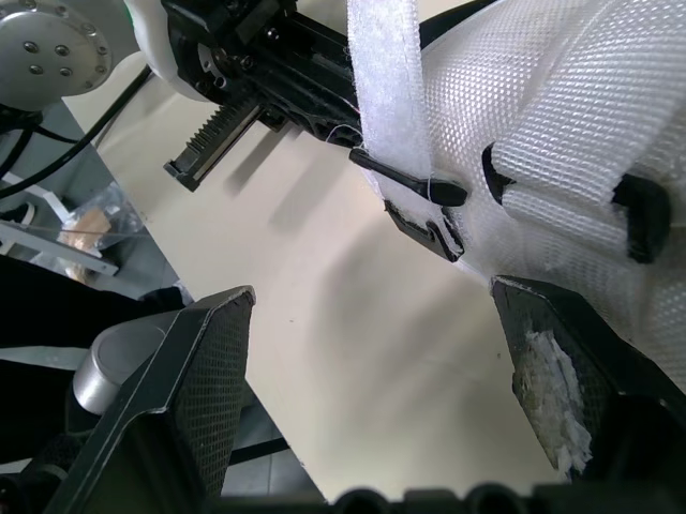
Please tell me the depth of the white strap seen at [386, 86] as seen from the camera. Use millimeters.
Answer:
Roughly 87 mm.
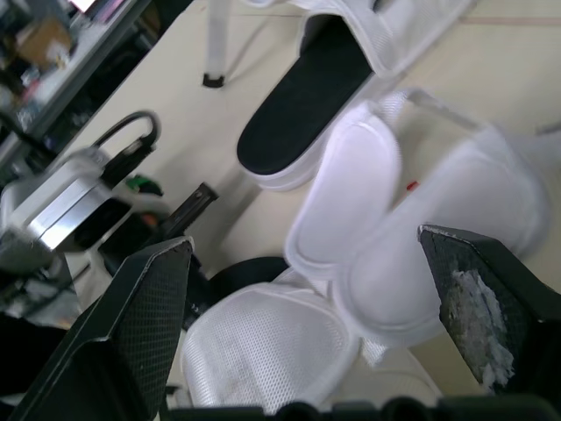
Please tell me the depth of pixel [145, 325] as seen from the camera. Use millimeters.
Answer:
Roughly 69 mm.
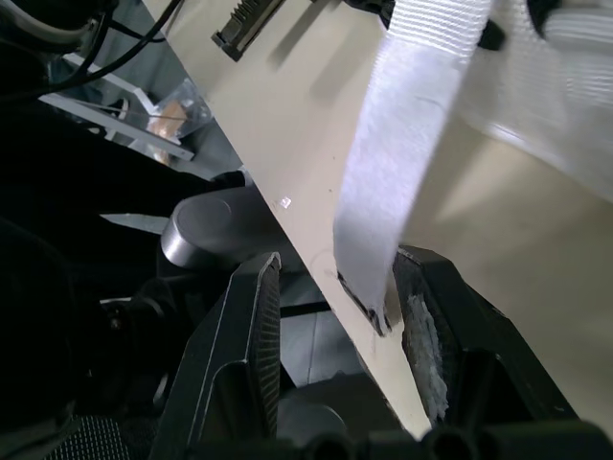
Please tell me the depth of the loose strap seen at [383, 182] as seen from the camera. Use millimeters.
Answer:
Roughly 98 mm.
